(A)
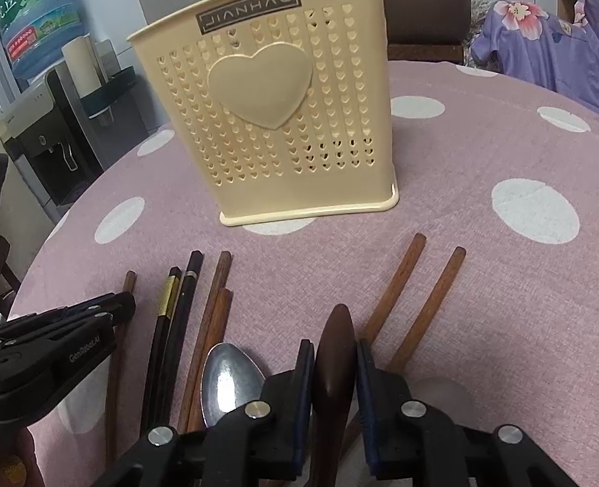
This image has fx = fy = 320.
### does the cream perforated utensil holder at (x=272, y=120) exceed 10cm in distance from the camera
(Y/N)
Y

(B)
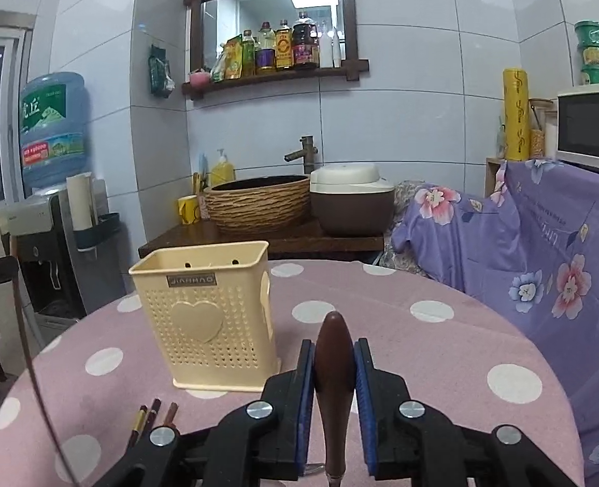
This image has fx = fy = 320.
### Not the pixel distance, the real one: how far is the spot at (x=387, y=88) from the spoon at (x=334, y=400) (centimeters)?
roughly 127.6cm

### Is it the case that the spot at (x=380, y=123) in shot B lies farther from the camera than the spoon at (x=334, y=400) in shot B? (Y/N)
Y

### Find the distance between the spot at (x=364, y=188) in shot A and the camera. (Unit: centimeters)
roughly 20.0cm

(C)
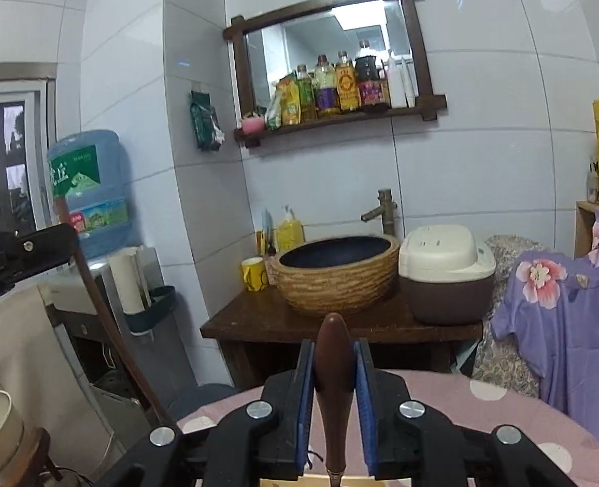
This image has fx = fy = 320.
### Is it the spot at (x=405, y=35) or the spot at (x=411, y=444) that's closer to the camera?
the spot at (x=411, y=444)

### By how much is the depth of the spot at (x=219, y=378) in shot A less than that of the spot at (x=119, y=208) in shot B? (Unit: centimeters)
88.6cm

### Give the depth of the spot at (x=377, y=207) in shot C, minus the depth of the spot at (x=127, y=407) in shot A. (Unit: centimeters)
86.1cm

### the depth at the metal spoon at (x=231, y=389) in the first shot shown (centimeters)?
roughly 12.7cm

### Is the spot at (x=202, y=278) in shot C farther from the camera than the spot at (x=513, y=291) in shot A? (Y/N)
Y

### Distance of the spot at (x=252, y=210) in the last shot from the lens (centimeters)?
roughly 127.8cm

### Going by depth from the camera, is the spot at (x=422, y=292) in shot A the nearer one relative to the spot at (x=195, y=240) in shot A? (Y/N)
Y

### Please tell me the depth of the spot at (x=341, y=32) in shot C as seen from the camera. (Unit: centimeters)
roughly 98.8cm

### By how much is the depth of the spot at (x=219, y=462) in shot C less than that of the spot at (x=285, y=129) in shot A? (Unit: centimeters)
12.0cm

